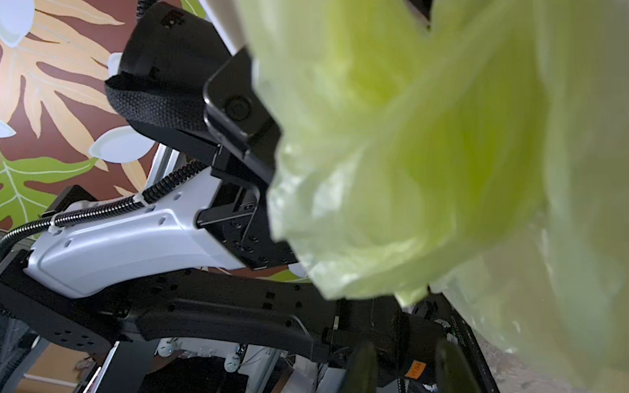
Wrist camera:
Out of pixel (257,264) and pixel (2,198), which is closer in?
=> Pixel (257,264).
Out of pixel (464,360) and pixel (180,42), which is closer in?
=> Pixel (464,360).
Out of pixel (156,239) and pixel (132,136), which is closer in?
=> Pixel (156,239).
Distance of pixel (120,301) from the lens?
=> 41.5cm from the camera.
